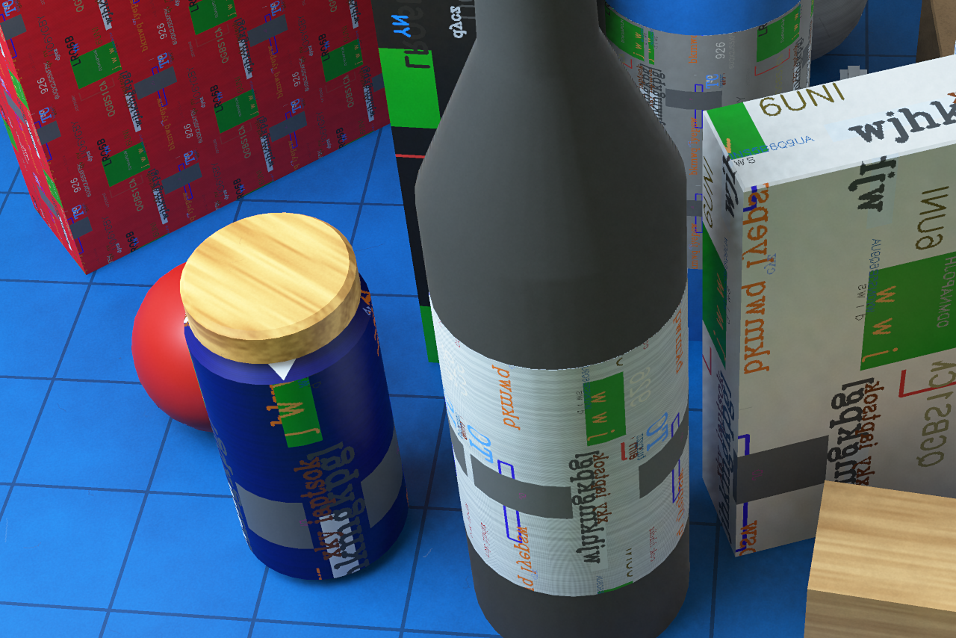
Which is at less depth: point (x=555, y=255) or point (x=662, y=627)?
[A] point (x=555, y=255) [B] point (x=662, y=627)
A
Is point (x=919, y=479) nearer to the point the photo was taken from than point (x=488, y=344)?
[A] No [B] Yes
A
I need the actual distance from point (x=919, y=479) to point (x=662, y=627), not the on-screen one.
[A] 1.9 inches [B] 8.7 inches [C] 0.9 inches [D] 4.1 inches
D
